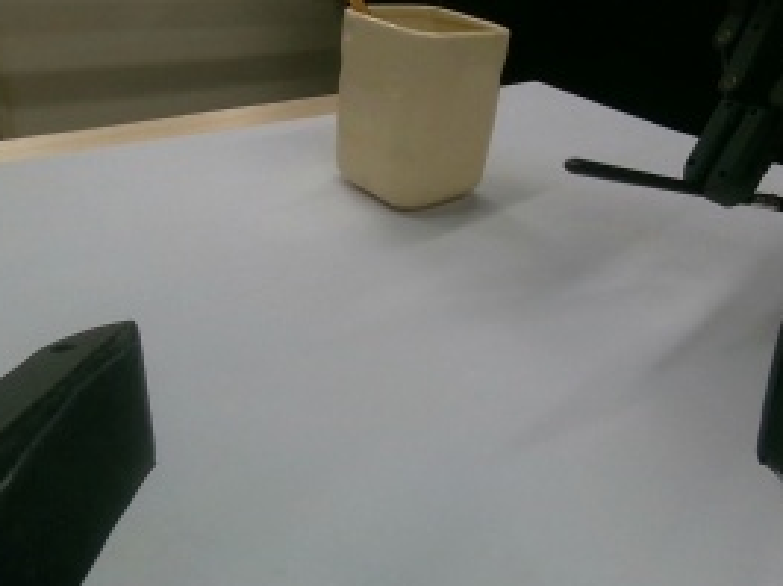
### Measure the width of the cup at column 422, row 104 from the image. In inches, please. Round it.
4 in

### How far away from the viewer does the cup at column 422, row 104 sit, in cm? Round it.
37 cm

